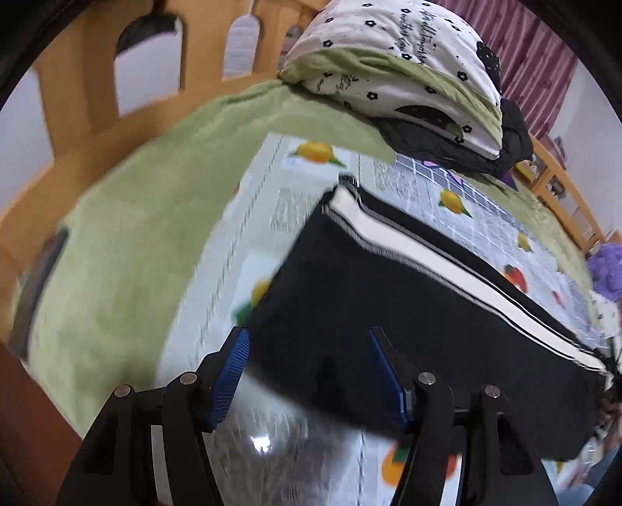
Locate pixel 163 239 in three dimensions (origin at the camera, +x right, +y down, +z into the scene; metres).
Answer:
(-0.127, -0.027, 0.183)

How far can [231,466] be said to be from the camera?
107 millimetres

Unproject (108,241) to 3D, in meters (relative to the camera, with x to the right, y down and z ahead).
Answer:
(-0.182, -0.026, 0.162)

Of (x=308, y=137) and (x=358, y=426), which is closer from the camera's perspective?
(x=358, y=426)

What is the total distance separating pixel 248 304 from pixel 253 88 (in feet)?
1.75

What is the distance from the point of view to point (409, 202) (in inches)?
12.47

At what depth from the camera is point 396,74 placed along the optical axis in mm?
373

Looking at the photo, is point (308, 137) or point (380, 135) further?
point (380, 135)

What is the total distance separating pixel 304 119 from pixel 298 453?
0.51 m

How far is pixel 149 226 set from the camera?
0.608 feet

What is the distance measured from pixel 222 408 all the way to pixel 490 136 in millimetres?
720

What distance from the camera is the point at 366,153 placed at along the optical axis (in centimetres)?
38.4

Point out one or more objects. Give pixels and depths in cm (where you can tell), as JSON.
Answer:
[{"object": "dark jacket", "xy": [505, 144]}, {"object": "folded quilt", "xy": [393, 66]}, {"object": "green bed cover", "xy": [136, 218], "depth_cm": 18.5}, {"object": "fruit-print plastic sheet", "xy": [249, 218], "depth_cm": 22.6}]

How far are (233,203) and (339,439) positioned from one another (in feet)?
0.76

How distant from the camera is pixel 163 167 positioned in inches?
9.24

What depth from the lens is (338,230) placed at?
0.23 meters

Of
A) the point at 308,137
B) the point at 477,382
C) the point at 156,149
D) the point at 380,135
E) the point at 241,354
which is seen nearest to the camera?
the point at 241,354

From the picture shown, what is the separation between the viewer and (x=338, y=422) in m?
0.14
